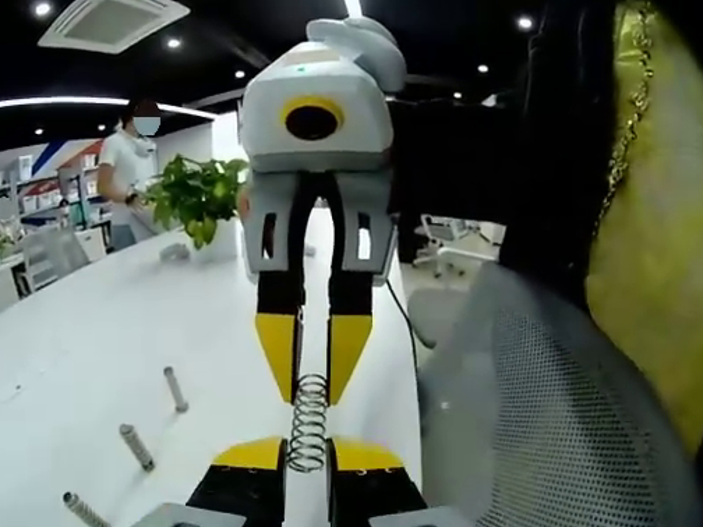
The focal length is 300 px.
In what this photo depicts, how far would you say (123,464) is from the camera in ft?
0.556

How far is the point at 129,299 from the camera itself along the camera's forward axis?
1.798 feet

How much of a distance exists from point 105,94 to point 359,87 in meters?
5.127

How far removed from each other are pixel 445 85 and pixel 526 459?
4.930 meters

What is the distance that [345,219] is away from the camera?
15.8 cm

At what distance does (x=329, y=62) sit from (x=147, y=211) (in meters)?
1.510

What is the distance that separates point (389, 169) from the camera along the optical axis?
16.7 centimetres

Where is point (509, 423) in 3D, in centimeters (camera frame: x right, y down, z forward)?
(13.6, 12.3, 19.2)

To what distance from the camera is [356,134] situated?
0.133 metres

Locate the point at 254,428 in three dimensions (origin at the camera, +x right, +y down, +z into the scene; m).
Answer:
(-0.095, 0.166, 0.252)

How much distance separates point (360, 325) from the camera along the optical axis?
14.2 cm

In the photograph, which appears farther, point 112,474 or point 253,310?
point 253,310

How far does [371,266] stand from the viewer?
5.93 inches

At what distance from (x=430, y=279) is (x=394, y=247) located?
9.147 feet

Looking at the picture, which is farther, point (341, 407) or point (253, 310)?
point (253, 310)

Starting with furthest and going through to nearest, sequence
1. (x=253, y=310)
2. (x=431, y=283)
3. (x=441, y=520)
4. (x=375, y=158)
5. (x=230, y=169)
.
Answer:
(x=431, y=283) > (x=230, y=169) > (x=253, y=310) > (x=375, y=158) > (x=441, y=520)

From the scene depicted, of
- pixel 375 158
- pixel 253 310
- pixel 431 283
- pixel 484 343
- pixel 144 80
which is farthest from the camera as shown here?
pixel 144 80

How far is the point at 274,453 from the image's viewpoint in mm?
81

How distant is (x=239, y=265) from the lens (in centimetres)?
77.4

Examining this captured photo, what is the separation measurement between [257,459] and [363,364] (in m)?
0.307

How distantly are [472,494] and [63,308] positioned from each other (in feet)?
2.982

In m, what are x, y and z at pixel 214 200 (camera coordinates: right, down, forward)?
(-0.353, -0.176, 0.705)

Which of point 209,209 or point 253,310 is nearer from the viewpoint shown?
point 253,310
